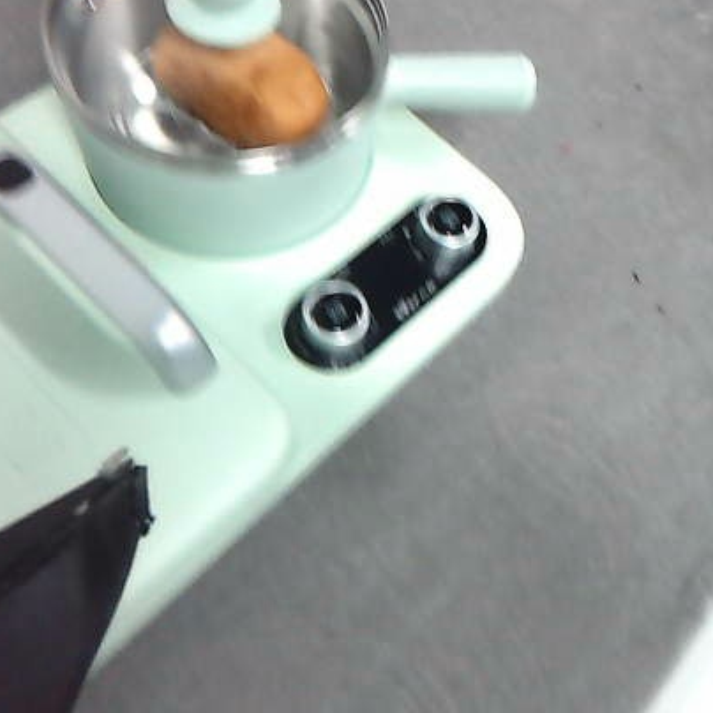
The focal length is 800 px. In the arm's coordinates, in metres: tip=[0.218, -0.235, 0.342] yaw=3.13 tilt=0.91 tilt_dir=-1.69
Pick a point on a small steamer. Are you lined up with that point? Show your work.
Small steamer: at (219, 184)
Going straight down, the gripper lands at: (364, 689)
Error right in the picture ≈ -0.080 m
Error up in the picture ≈ 0.187 m
Picture right, in the arm's axes = (cos(yaw), sin(yaw)) = (cos(3.13), sin(3.13)) = (-1.000, 0.012)
Picture up, in the arm's axes = (-sin(yaw), cos(yaw)) = (-0.012, -1.000)
Move = error right × picture right + error up × picture up = -0.080 × (-1.000, 0.012) + 0.187 × (-0.012, -1.000) = (0.078, -0.188) m
New position = tip + move = (0.218, -0.235) + (0.078, -0.188) = (0.296, -0.423) m
Length of the move = √(0.078² + (-0.188)²) = 0.204 m
Lined up (within 0.02 m)? 0.204 ≥ 0.02, so no
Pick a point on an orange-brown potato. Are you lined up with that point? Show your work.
Orange-brown potato: at (242, 85)
Going straight down, the gripper lands at: (364, 689)
Error right in the picture ≈ -0.075 m
Error up in the picture ≈ 0.237 m
Picture right, in the arm's axes = (cos(yaw), sin(yaw)) = (cos(3.13), sin(3.13)) = (-1.000, 0.012)
Picture up, in the arm's axes = (-sin(yaw), cos(yaw)) = (-0.012, -1.000)
Move = error right × picture right + error up × picture up = -0.075 × (-1.000, 0.012) + 0.237 × (-0.012, -1.000) = (0.072, -0.238) m
New position = tip + move = (0.218, -0.235) + (0.072, -0.238) = (0.290, -0.473) m
Length of the move = √(0.072² + (-0.238)²) = 0.249 m
Lined up (within 0.02 m)? 0.249 ≥ 0.02, so no
